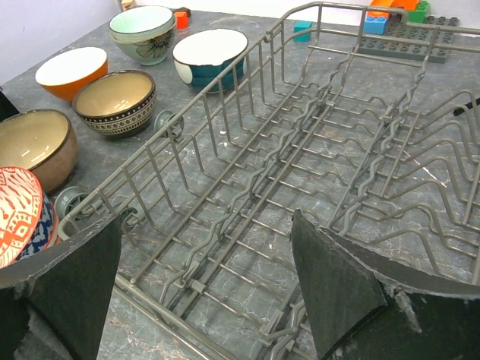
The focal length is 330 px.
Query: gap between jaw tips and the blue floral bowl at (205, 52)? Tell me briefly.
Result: roughly 39cm
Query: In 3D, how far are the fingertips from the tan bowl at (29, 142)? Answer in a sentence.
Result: The fingertips are 38cm from the tan bowl at (29, 142).
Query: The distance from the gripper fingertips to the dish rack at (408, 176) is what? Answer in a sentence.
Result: I estimate 28cm.
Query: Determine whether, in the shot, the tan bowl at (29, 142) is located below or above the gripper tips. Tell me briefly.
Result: The tan bowl at (29, 142) appears above the gripper tips in the shot.
